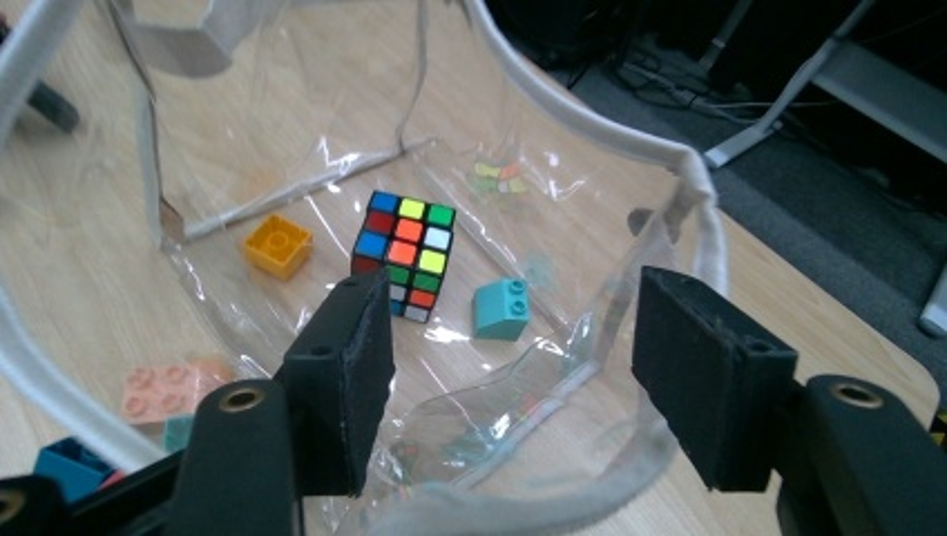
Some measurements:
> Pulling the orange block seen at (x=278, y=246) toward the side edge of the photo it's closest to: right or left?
Left
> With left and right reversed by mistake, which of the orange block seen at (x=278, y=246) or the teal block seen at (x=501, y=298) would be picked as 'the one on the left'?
The teal block
